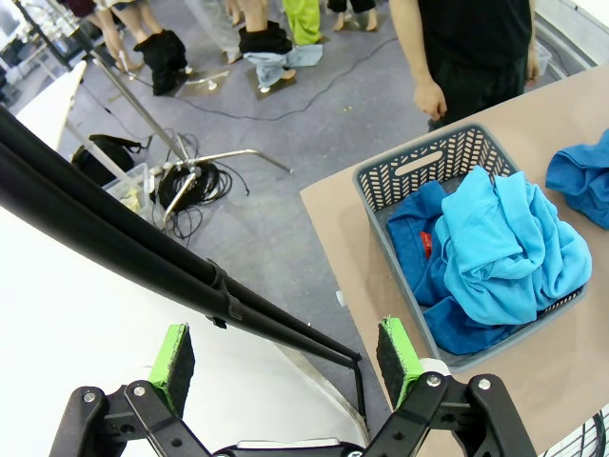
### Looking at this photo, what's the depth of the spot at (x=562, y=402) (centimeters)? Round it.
Depth: 36 centimeters.

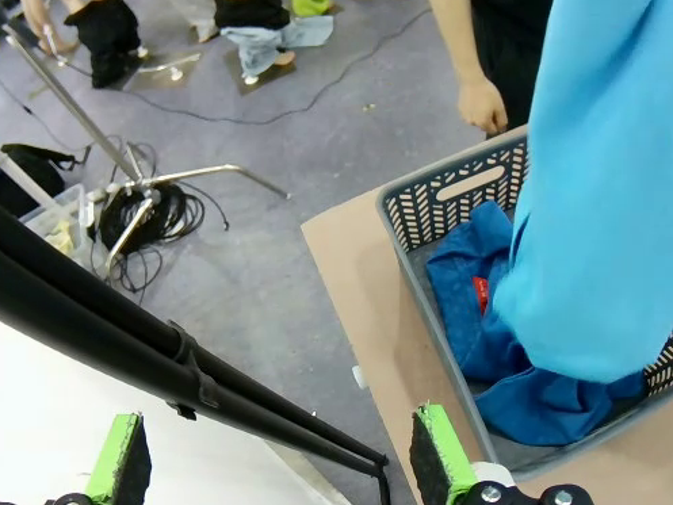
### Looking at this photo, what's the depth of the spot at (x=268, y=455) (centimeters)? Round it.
Depth: 123 centimeters.

